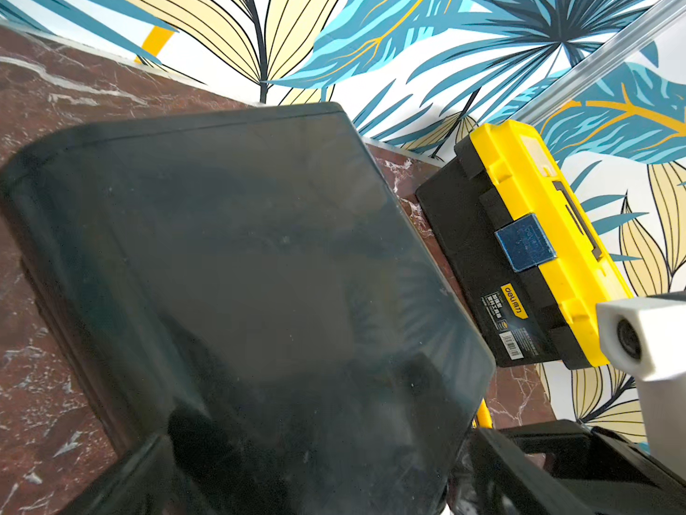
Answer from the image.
How far into the scene is the point at 373,246, counting from the camera?
a: 7.4 inches
b: 4.2 inches
a: 7.4 inches
Looking at this photo, is the point at 491,110 farther from the camera than the point at 64,68?
a: Yes
b: No
a: Yes
Report the depth value at the point at 539,359.
a: 19.8 inches
b: 66.3 inches
c: 36.2 inches
d: 10.8 inches
a: 19.8 inches
